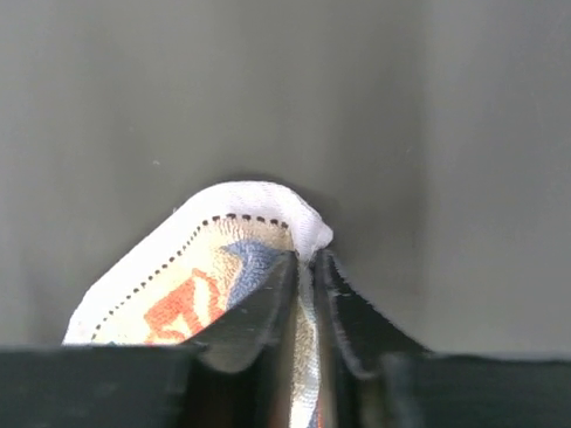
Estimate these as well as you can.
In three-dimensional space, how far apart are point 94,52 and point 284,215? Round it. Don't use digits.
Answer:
Nine centimetres
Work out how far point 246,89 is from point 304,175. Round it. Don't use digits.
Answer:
Three centimetres
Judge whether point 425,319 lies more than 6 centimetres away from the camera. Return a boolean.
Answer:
True
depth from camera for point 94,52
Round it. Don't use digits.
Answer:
Seventeen centimetres
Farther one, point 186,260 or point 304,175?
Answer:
Point 186,260
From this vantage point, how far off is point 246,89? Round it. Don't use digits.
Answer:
Fifteen centimetres
